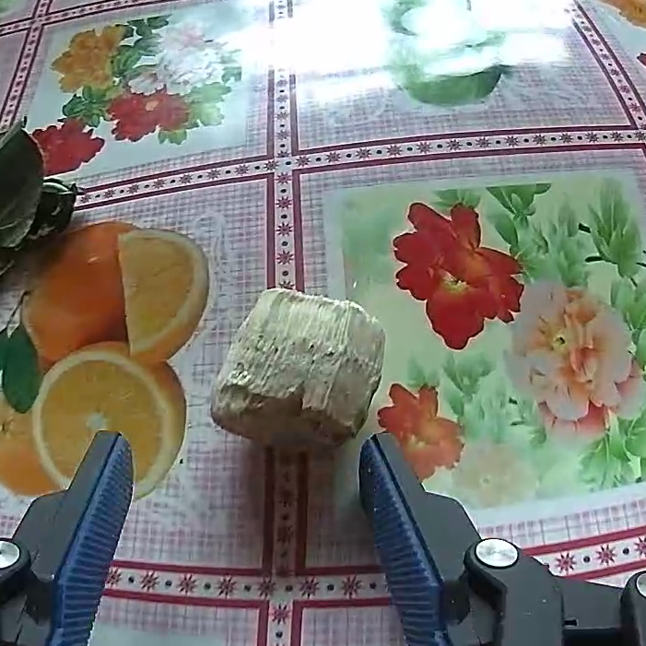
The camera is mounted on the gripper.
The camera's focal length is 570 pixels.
**Question:** If the camera's view of one object were obstructed by the other after lining them up, which would be doing the obstructing, the orange located at (x=162, y=269) or the pale beige chunk?
(A) the orange (B) the pale beige chunk
**Answer:** (B)

**Question:** A laser rangefinder at the camera fires one pulse that strikes both the orange located at (x=162, y=269) and the pale beige chunk. Does the reflection off the orange located at (x=162, y=269) come back later?
(A) yes (B) no
**Answer:** (A)

**Question:** Which appears later when sweeping across the photo from left to right, the orange located at (x=162, y=269) or the pale beige chunk?
(A) the orange (B) the pale beige chunk
**Answer:** (B)

**Question:** If this photo were flipped horizontally, left to right, would the pale beige chunk be on the right or left side of the orange located at (x=162, y=269)?
(A) right (B) left
**Answer:** (B)

**Question:** If the screen darkens row by row starting at the top, which of the orange located at (x=162, y=269) or the pale beige chunk goes dark first?
(A) the pale beige chunk (B) the orange
**Answer:** (B)

**Question:** Treating the picture as a map oriented with south at the top, which is further south: the orange located at (x=162, y=269) or the pale beige chunk?
(A) the pale beige chunk (B) the orange
**Answer:** (B)

